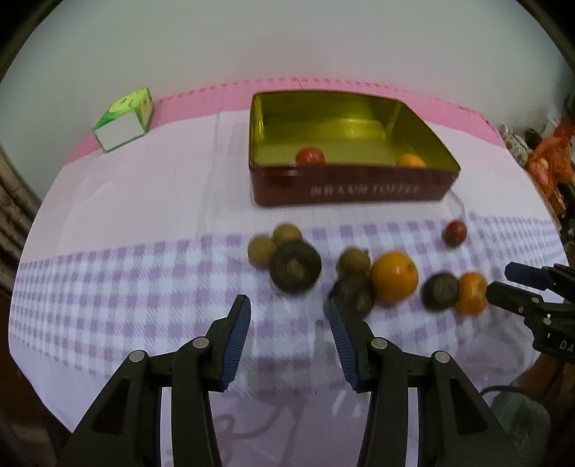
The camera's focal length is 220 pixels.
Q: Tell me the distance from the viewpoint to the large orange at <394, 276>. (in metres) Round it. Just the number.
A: 0.15
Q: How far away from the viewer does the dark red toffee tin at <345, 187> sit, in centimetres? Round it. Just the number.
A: 20
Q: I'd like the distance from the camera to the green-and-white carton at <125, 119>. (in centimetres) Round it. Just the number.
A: 25
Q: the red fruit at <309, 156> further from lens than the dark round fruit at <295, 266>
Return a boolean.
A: True
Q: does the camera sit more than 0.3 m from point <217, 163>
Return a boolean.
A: False
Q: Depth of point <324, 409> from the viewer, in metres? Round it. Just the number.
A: 0.13
